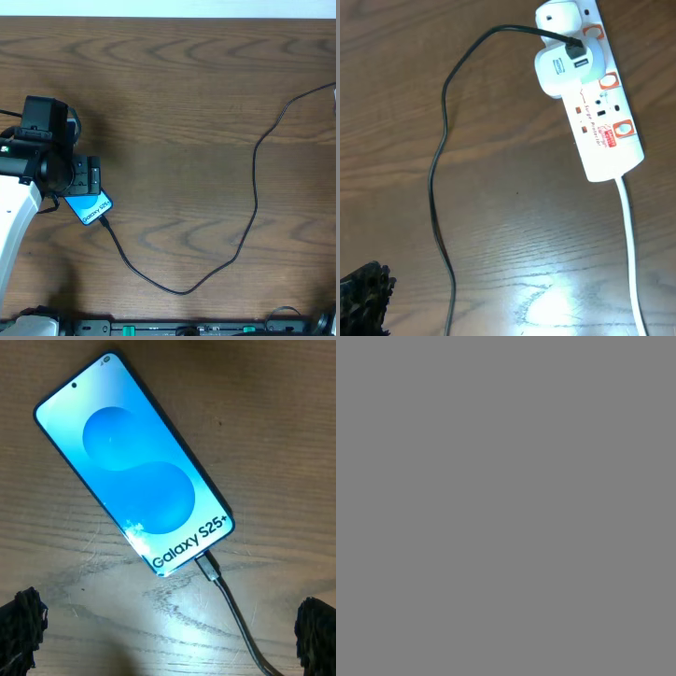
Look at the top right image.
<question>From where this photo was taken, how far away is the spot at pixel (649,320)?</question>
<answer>The camera is 34.2 cm from the spot at pixel (649,320).</answer>
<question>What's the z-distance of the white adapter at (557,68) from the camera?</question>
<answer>Depth: 29.7 cm.</answer>
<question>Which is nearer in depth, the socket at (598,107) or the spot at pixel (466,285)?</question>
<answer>Going with the socket at (598,107).</answer>
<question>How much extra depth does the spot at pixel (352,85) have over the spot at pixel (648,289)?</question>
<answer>9.8 cm, approximately.</answer>
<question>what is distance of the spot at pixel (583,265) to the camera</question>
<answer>Close to 36.1 cm.</answer>
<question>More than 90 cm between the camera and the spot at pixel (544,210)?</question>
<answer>No</answer>
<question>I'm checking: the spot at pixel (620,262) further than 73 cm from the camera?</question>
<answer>No</answer>
